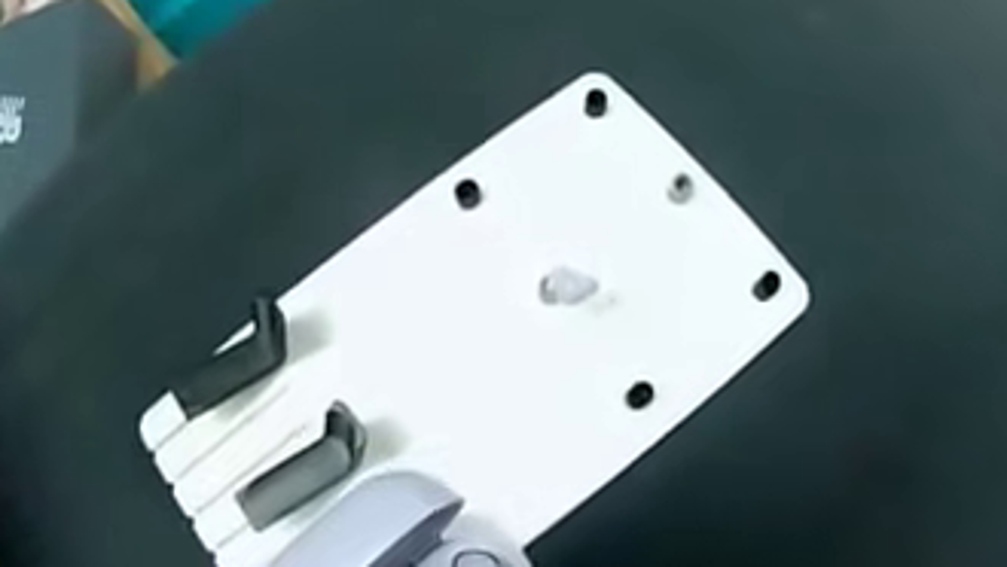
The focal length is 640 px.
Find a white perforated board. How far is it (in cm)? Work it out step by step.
Pixel: (486, 385)
Edges: (364, 235), (576, 507)
Apparent size = sqrt((576 - 364)**2 + (507 - 235)**2) = 345 px
True size ~ 15.8 cm
Depth = focal length * true size / apparent size = 640 * 15.8 / 345 = 29.3 cm
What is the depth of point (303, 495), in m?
0.26
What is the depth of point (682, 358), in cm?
27.0
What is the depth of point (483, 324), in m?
0.28
